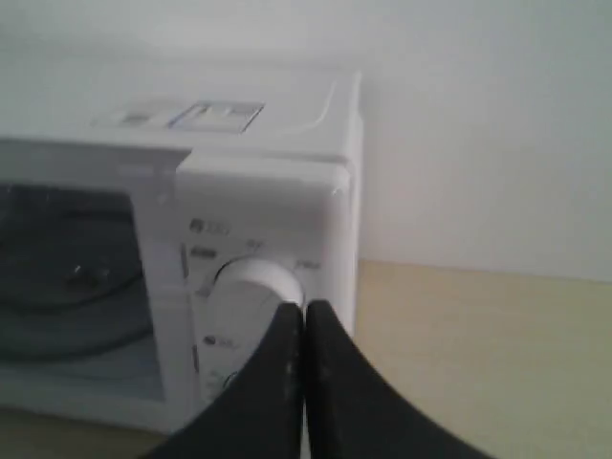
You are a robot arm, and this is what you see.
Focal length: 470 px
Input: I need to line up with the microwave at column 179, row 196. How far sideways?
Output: left: 56 millimeters
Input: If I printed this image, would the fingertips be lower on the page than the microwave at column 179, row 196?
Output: yes
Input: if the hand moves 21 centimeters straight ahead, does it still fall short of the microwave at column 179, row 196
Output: no
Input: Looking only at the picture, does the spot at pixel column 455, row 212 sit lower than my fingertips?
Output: no
